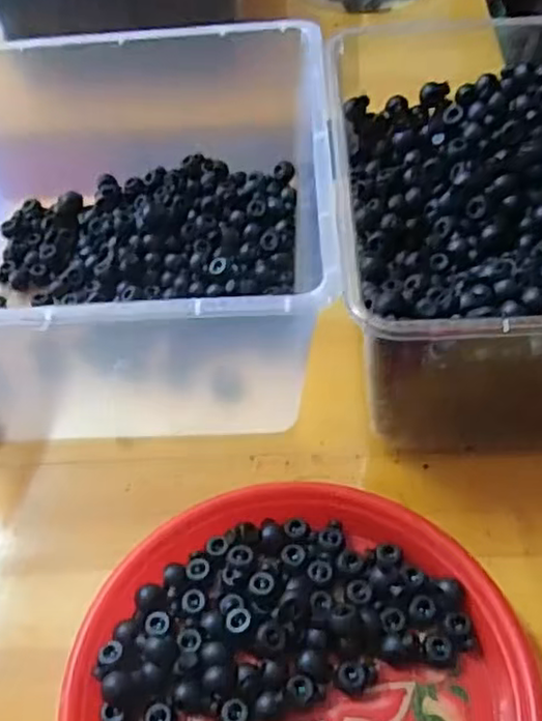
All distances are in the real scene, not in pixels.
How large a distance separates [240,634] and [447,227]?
30.8 cm

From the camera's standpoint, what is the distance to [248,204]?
0.572 m

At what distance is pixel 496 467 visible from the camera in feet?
1.442

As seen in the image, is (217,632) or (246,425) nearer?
(217,632)

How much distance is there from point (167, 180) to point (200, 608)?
14.54 inches

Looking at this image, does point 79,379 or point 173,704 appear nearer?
point 173,704

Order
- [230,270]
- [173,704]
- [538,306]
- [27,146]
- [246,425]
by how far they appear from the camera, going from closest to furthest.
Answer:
[173,704], [538,306], [246,425], [230,270], [27,146]

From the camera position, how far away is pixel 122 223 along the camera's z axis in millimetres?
572

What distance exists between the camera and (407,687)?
354 millimetres

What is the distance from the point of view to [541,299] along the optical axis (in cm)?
40.4

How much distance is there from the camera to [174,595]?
14.96 inches

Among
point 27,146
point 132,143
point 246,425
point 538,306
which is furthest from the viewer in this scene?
point 132,143

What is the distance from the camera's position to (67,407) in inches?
19.03

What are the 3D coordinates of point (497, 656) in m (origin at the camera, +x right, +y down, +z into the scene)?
(0.120, 0.157, 0.349)

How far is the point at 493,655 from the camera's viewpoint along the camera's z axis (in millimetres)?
352

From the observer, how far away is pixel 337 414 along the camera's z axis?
0.480 metres

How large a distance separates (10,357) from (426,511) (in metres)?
0.321

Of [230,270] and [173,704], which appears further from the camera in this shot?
[230,270]

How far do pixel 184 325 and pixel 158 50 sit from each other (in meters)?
0.296

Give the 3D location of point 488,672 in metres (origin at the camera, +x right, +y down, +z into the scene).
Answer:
(0.117, 0.169, 0.354)

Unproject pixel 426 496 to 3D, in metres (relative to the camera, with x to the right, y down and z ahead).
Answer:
(0.099, 0.088, 0.431)

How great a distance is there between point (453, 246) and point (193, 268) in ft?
0.638

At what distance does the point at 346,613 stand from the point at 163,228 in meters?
0.346
